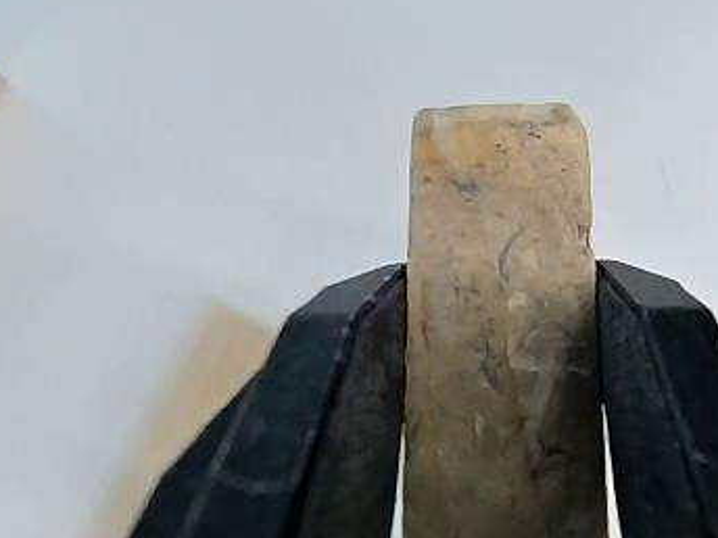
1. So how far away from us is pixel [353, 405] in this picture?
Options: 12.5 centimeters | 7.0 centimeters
7.0 centimeters
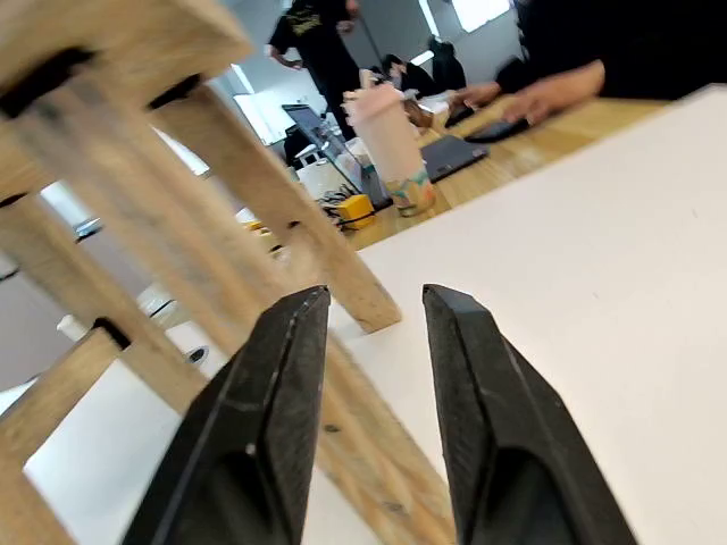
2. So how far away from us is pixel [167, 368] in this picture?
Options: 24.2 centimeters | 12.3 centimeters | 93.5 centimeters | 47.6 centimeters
24.2 centimeters
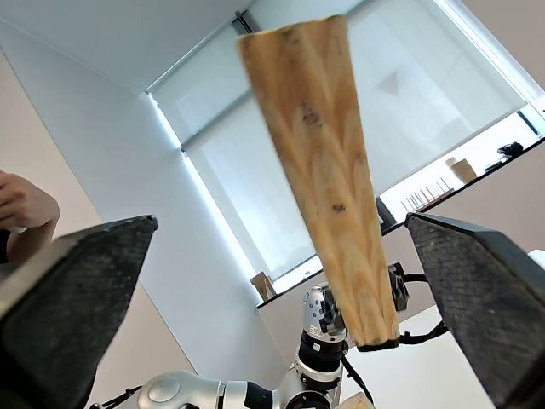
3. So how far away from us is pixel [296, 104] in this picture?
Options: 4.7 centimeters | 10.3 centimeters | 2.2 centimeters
10.3 centimeters
